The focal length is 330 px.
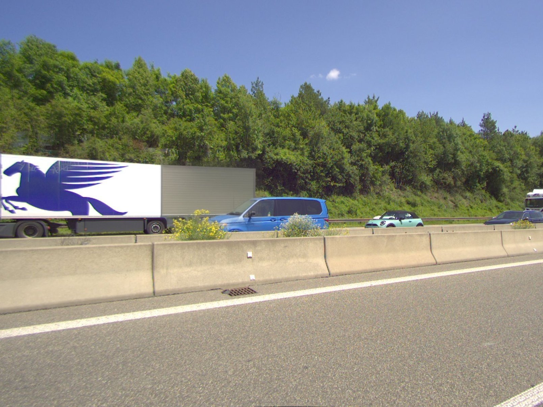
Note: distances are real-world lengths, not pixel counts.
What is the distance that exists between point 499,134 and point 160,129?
2632 inches

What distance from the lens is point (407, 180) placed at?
52.6 meters

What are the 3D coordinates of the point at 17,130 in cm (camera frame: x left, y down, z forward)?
(2267, -629, 3163)

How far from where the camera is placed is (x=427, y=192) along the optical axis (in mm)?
51758

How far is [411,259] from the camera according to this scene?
27.1ft

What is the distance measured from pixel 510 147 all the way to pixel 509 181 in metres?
8.05

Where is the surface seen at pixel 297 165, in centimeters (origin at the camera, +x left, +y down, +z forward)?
(-296, -416, 3825)

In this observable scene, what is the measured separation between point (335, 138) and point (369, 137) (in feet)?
22.2

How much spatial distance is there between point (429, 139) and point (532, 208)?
2129cm

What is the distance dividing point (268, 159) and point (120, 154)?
48.9 ft

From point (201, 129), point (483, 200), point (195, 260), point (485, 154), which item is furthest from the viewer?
point (485, 154)

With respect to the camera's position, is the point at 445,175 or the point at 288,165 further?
the point at 445,175

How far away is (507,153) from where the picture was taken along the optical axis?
63.7m

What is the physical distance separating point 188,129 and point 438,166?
136 ft

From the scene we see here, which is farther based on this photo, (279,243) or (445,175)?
(445,175)

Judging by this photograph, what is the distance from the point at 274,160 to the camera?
1474 inches

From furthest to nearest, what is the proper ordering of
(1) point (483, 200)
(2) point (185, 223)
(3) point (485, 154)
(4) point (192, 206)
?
(3) point (485, 154) → (1) point (483, 200) → (4) point (192, 206) → (2) point (185, 223)

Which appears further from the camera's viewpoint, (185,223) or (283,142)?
(283,142)

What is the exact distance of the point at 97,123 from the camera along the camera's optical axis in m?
31.9

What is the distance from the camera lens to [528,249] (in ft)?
35.8

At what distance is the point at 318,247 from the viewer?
7.19 m

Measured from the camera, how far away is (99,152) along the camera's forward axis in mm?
30442

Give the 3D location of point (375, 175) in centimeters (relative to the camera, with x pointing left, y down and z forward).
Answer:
(-1427, -367, 4477)
